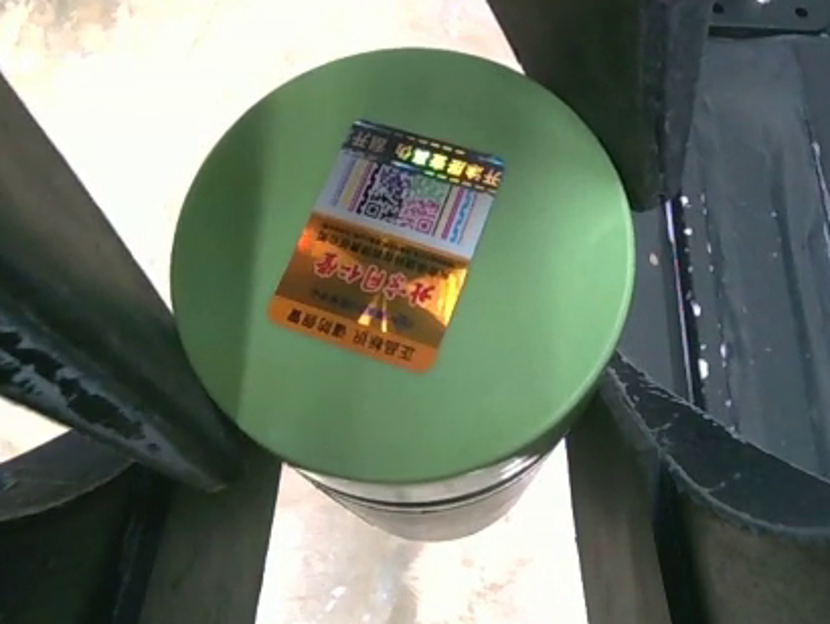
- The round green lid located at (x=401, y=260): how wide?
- 5.0 centimeters
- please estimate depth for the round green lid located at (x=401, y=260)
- 8.5 centimeters
